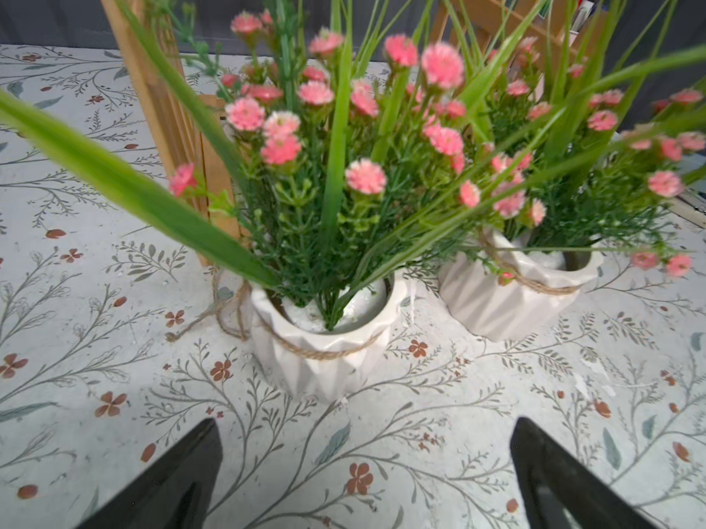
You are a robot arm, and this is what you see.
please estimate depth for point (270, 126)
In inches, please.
About 3.1 inches
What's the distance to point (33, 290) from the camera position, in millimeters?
About 204 millimeters
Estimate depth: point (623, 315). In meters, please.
About 0.271 meters
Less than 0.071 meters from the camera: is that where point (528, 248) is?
No
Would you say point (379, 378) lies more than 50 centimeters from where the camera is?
No
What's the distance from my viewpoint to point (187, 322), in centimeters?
About 20.7 centimeters
